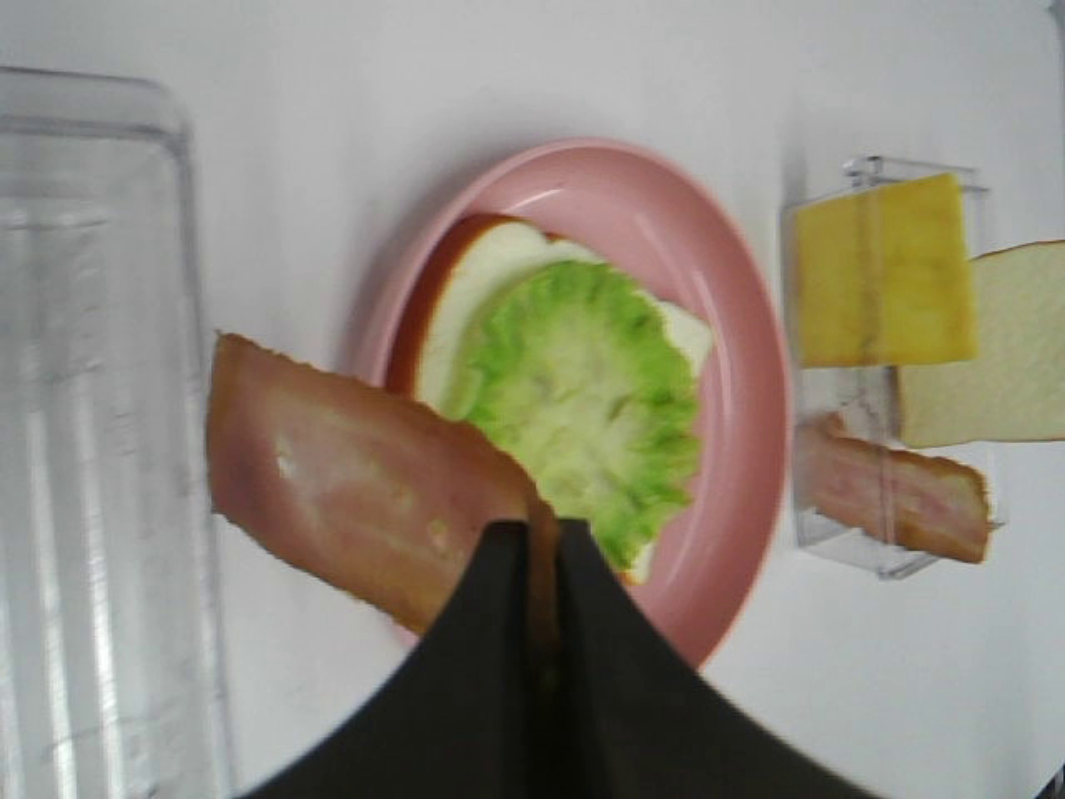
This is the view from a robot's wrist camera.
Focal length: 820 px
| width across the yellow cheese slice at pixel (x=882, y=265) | 8.0 centimetres. |
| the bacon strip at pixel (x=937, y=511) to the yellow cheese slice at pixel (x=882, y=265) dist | 11.1 centimetres. |
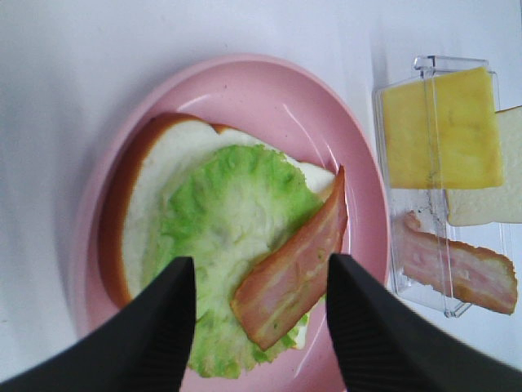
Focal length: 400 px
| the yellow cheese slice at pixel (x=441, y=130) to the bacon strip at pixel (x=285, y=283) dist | 16.6 centimetres. |
